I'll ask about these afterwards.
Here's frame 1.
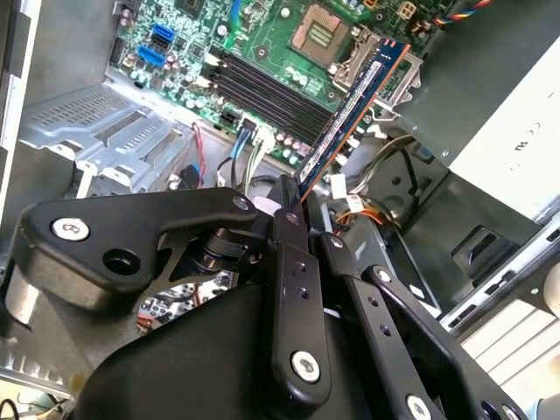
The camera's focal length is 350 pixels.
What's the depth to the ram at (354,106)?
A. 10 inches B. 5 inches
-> B
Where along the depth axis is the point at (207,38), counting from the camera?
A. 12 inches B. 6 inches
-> A
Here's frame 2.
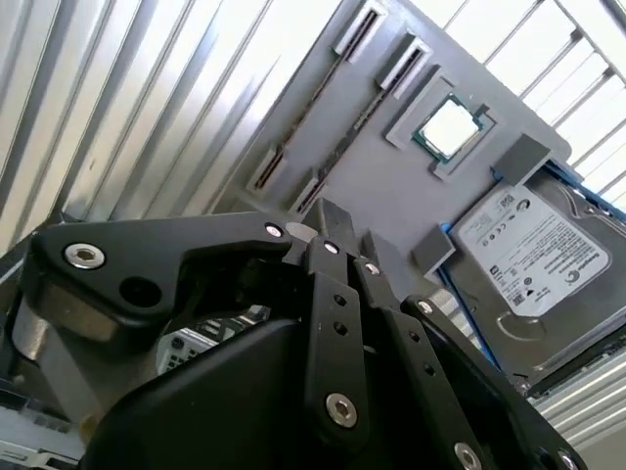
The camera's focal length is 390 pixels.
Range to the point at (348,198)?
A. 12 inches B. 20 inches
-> A
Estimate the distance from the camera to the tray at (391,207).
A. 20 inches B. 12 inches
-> B
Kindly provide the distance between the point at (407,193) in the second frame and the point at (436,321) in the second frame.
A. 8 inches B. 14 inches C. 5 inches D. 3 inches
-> A
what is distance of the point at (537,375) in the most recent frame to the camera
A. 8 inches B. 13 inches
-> A
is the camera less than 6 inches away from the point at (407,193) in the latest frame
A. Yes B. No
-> B
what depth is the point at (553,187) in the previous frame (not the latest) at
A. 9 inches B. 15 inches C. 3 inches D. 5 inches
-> A
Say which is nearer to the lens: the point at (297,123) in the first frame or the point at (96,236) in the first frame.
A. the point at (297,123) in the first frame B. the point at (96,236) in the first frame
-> B
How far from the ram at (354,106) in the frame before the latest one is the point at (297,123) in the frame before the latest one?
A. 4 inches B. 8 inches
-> B
